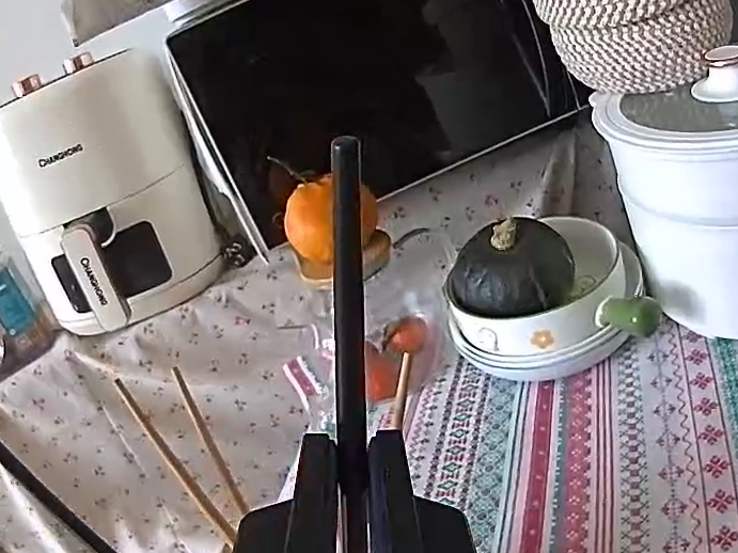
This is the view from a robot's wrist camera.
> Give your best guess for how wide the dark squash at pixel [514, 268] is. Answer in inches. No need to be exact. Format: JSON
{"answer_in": 4}
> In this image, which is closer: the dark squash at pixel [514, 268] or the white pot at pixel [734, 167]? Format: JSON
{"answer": "white pot"}
